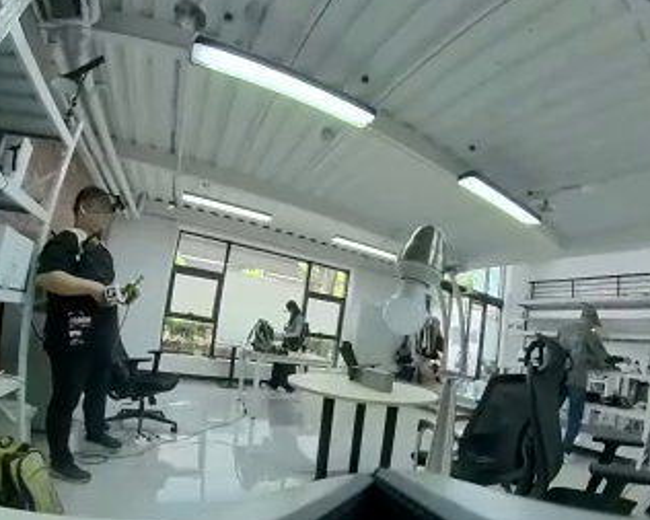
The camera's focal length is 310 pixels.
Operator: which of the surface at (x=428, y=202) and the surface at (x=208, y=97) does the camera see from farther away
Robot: The surface at (x=428, y=202) is further away.
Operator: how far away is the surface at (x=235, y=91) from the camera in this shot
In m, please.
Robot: Somewhere near 2.54m.
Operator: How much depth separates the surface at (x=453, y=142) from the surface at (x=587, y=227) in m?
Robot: By about 0.62m.
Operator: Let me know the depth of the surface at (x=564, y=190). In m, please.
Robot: Roughly 2.68m from the viewpoint.
